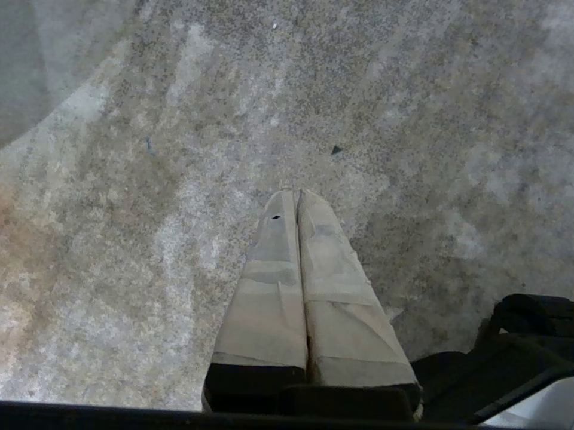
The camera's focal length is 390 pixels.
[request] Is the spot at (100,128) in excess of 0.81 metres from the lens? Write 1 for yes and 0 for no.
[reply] 0
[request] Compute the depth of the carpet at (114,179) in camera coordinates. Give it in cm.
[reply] approximately 50.6 centimetres
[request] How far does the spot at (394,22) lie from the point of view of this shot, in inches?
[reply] approximately 19.7 inches
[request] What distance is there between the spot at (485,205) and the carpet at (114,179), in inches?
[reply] approximately 19.6 inches
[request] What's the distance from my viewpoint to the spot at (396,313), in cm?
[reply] approximately 54.6 centimetres
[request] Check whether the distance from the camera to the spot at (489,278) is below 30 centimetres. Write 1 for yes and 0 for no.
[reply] 0
